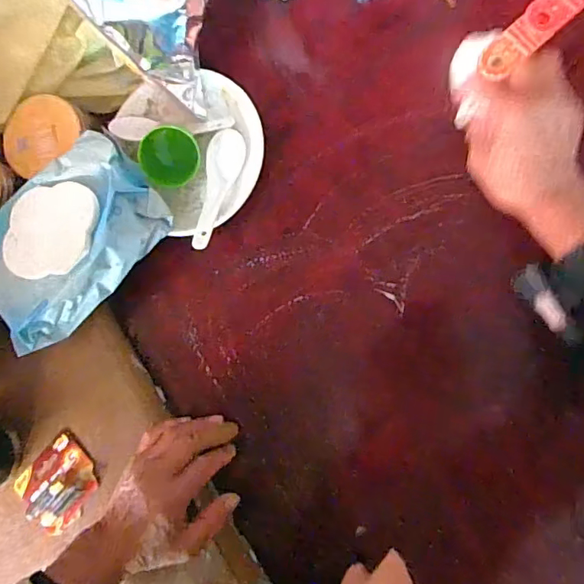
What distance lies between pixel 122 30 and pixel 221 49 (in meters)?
0.10

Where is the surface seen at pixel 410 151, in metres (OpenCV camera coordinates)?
(0.105, -0.124, 0.446)

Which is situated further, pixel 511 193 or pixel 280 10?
pixel 280 10

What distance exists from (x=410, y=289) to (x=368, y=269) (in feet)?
0.14

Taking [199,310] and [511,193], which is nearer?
[511,193]

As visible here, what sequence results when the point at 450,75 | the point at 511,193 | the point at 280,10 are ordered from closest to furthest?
the point at 511,193 → the point at 450,75 → the point at 280,10

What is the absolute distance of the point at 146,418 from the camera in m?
0.49

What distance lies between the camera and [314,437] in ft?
1.55

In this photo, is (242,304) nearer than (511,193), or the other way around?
(511,193)

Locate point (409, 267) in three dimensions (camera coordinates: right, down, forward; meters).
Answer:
(0.105, -0.022, 0.452)

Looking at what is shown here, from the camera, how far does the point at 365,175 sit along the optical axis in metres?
0.45

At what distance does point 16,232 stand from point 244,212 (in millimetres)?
199

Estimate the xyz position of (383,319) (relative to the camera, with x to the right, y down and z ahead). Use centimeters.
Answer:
(8.2, 2.4, 45.8)

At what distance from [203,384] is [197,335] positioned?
1.82 inches

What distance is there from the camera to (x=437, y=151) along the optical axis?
442mm

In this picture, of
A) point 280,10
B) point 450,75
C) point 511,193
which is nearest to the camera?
point 511,193

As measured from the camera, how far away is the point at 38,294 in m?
0.43

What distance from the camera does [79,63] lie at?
49.7 cm

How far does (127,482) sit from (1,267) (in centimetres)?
21.7

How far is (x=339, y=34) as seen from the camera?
479 millimetres

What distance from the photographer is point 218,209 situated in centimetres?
46.5

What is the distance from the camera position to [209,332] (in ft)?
1.60

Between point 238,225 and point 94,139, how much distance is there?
0.15m
